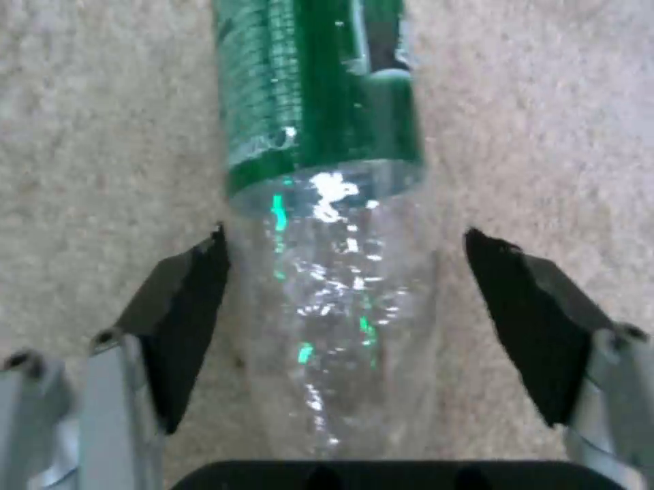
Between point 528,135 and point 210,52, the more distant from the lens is point 528,135.
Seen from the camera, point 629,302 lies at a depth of 0.155 m.
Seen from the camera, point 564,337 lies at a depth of 0.087 m.
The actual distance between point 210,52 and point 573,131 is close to 0.165 m.
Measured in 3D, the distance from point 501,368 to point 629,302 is 0.075 m.
